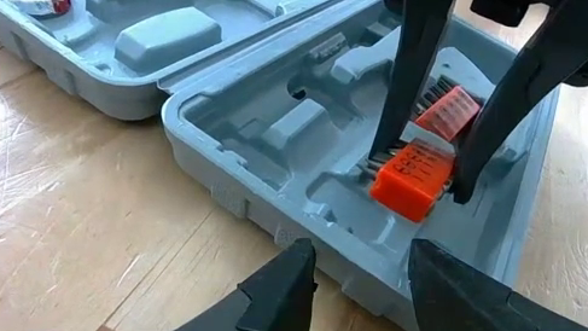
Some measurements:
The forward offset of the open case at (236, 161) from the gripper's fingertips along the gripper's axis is 2.4cm.
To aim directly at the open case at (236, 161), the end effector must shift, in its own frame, up.
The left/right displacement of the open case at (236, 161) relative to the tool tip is 3.8cm to the left.
